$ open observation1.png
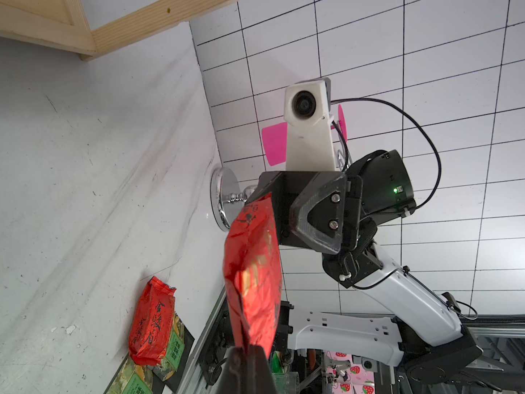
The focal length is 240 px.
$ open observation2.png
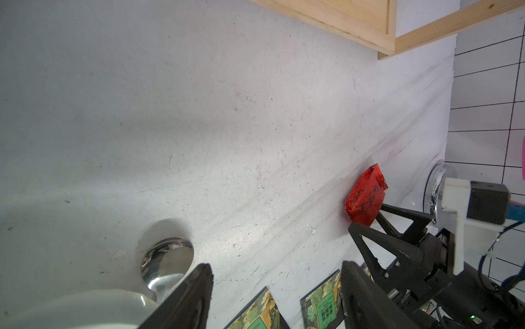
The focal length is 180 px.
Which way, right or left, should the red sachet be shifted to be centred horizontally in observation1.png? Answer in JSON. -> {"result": "right"}
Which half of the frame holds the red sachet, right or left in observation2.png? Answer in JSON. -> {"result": "right"}
